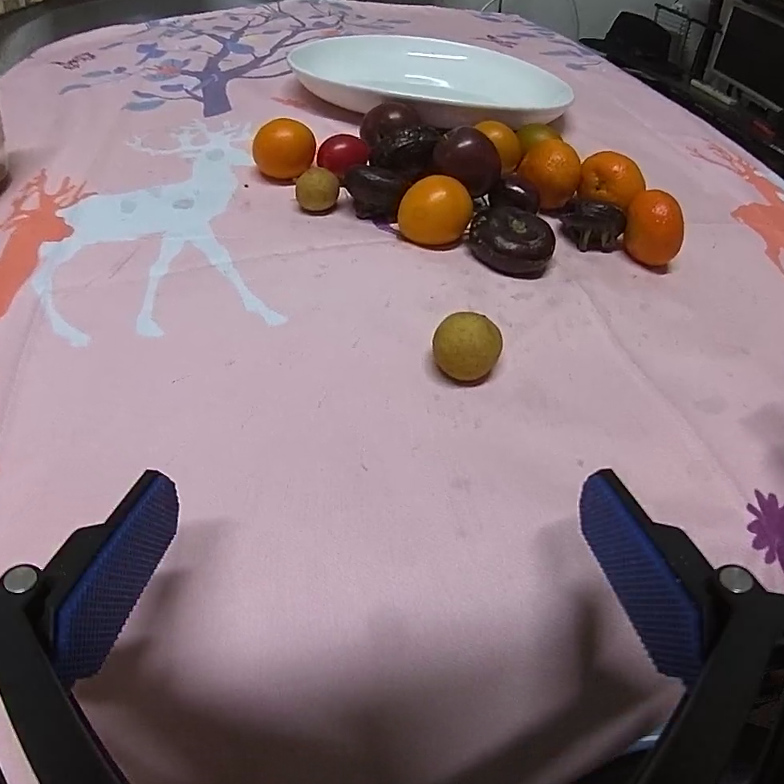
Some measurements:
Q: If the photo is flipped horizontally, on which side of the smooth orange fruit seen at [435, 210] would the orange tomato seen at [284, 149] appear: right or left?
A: Right
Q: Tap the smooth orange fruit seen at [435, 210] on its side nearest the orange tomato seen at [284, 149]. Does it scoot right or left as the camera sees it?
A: Right
